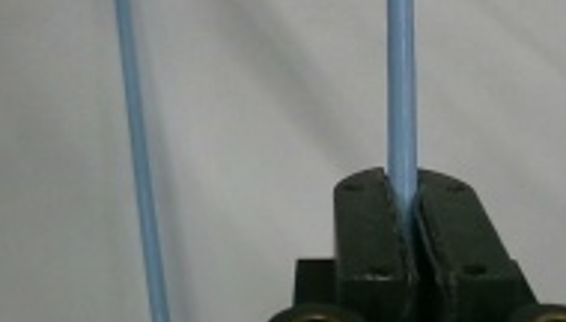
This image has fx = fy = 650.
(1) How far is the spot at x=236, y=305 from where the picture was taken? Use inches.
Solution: 6.3 inches.
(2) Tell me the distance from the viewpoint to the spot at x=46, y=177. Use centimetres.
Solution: 18.3 centimetres.
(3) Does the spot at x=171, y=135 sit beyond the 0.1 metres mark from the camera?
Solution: Yes.
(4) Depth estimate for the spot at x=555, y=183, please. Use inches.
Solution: 6.6 inches.
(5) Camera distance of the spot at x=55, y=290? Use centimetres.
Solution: 16.6 centimetres.
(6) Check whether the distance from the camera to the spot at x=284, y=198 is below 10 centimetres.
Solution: No.
